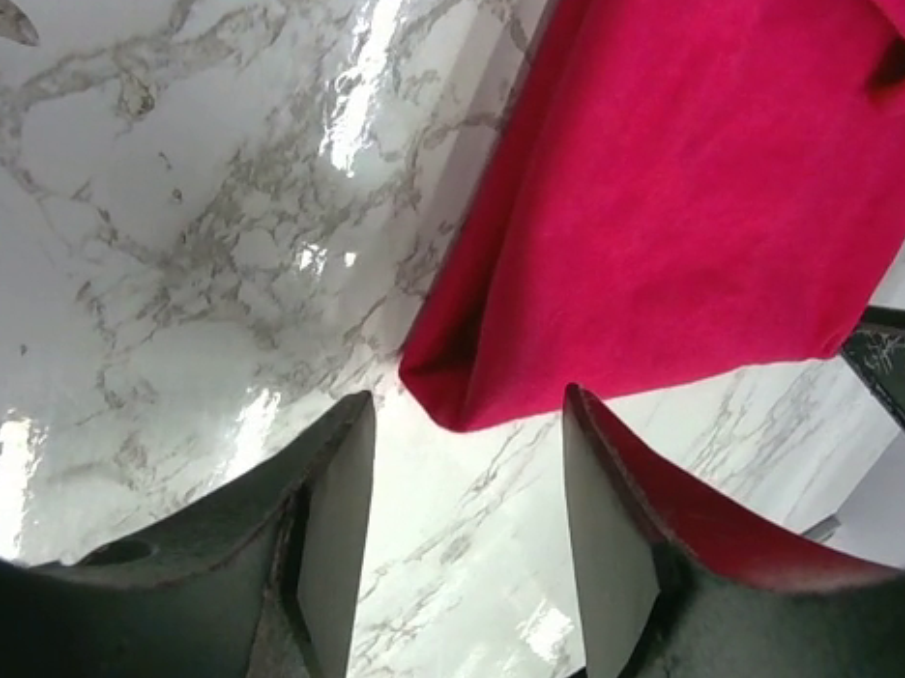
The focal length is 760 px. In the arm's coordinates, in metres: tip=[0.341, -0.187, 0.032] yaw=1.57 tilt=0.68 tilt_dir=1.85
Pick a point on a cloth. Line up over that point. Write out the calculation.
Cloth: at (782, 29)
Spot straight below the gripper: (400, 347)
Gap right in the image ≈ 0.094 m
Gap up in the image ≈ 0.052 m
Image right, in the arm's axes = (cos(yaw), sin(yaw)) = (cos(1.57), sin(1.57)) = (0.001, 1.000)
Image up, in the arm's axes = (-sin(yaw), cos(yaw)) = (-1.000, 0.001)
Move = gap right · image right + gap up · image up = 0.094 · (0.001, 1.000) + 0.052 · (-1.000, 0.001) = (-0.052, 0.094) m
Goal = tip + move = (0.341, -0.187) + (-0.052, 0.094) = (0.289, -0.093) m
Length of the move = √((-0.052)² + 0.094²) = 0.107 m
Already lined up (within 0.02 m)? 0.107 ≥ 0.02, so no
